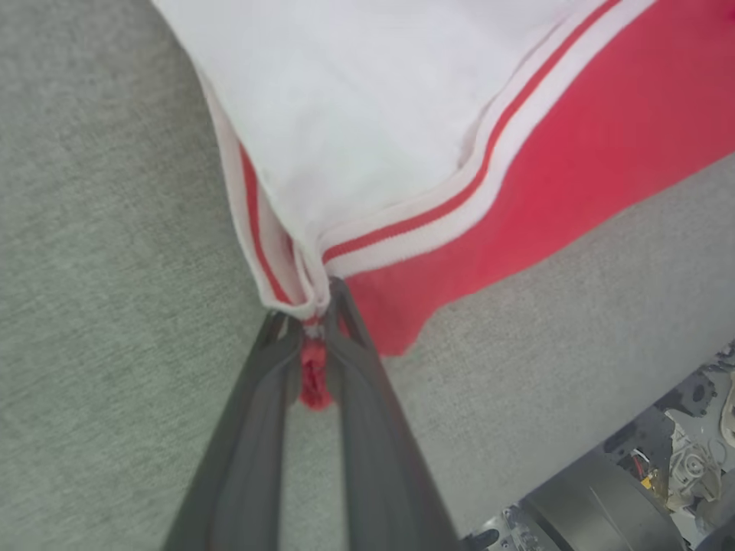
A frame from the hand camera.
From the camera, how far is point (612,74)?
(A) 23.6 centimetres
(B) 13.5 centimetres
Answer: (B)
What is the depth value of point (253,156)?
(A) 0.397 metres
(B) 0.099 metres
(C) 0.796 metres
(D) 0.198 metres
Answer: (B)
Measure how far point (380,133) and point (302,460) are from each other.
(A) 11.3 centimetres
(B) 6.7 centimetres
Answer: (A)
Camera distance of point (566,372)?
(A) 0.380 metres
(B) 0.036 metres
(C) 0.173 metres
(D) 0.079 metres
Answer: (C)
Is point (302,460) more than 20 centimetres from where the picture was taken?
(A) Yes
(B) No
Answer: (B)
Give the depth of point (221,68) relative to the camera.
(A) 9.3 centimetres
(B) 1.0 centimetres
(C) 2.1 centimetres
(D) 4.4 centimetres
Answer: (A)
